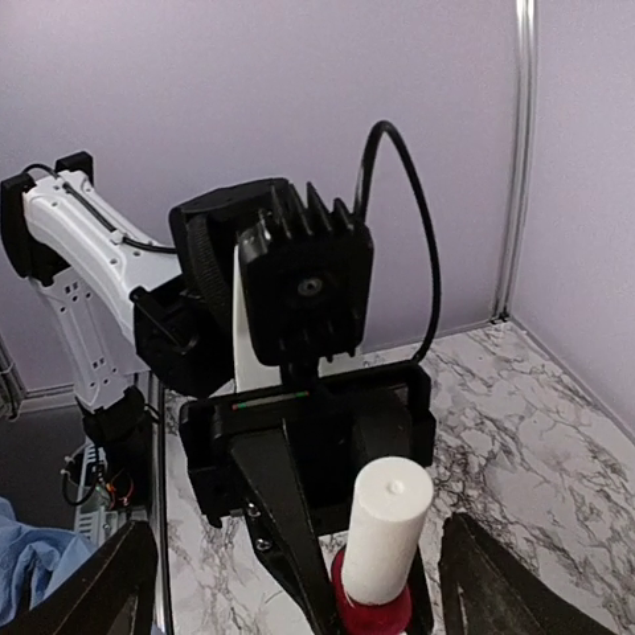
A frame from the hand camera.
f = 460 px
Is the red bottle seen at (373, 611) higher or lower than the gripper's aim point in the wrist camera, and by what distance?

1.0 inches down in the wrist view.

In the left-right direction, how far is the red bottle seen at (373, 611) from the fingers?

Around 0.8 inches to the right.

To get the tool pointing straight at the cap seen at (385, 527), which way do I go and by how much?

0.6 inches to the right and 0.7 inches up, then it's aligned.

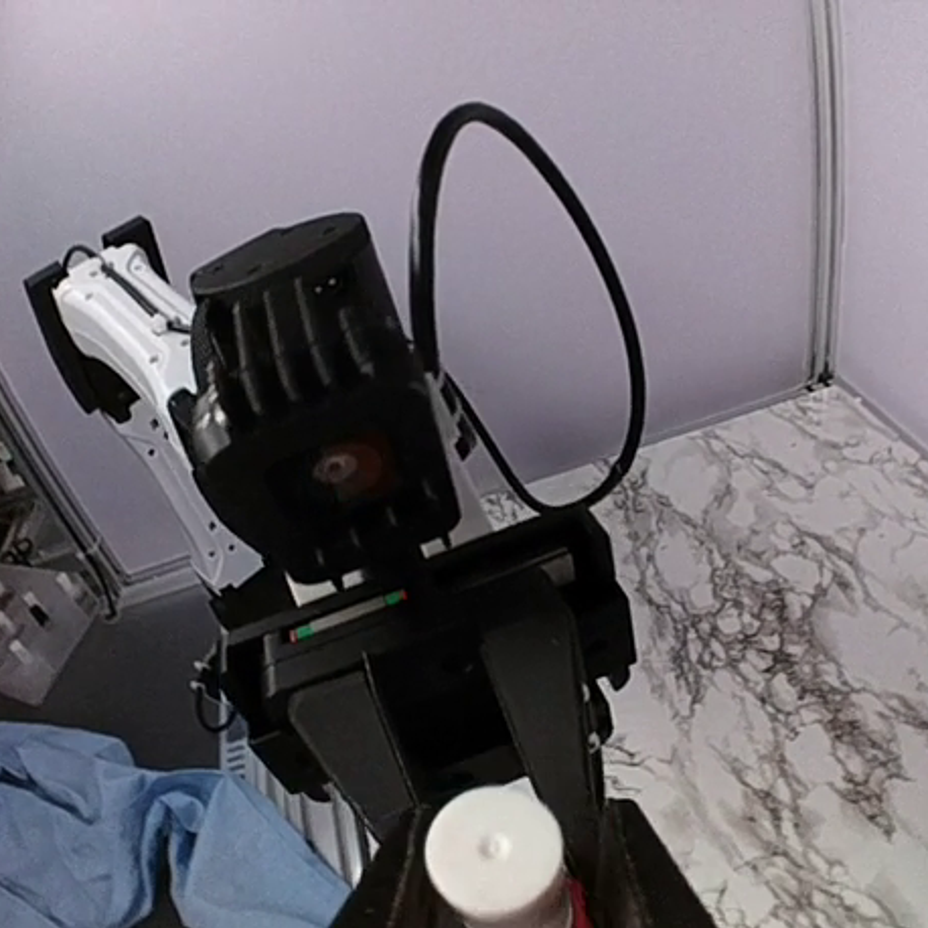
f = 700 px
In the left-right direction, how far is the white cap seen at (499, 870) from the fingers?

Around 0.1 inches to the left.

